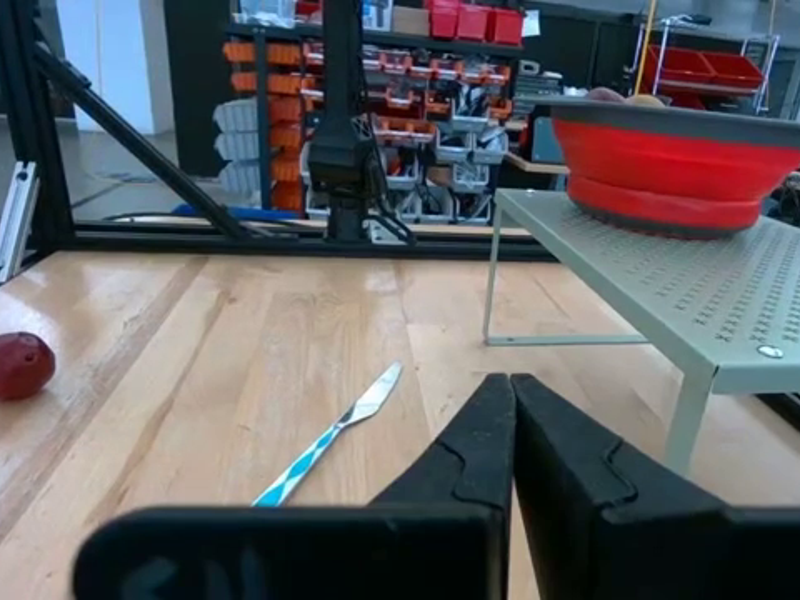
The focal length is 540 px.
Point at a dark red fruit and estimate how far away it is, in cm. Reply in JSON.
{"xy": [12, 360], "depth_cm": 37.0}
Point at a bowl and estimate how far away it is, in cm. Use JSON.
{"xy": [679, 169], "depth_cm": 33.1}
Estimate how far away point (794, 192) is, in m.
2.770
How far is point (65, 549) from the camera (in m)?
0.274
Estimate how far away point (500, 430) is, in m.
0.077
